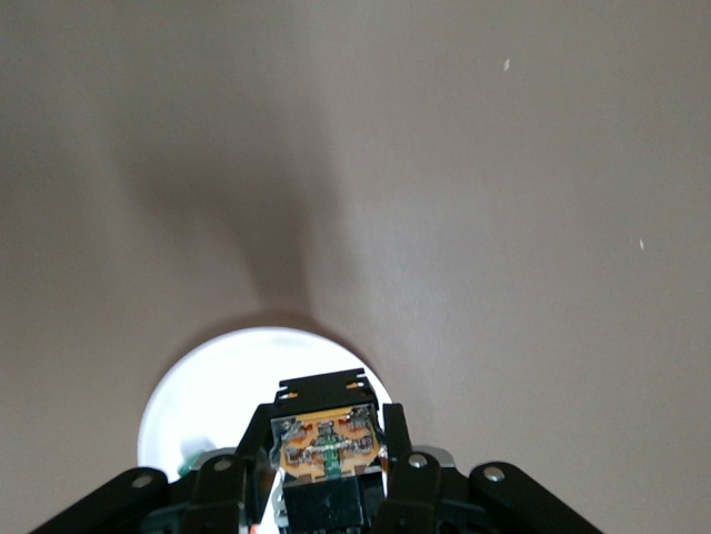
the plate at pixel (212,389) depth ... 30 cm
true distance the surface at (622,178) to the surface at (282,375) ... 29 cm
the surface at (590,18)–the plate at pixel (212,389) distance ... 38 cm
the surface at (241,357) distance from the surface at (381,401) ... 10 cm
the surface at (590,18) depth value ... 30 cm
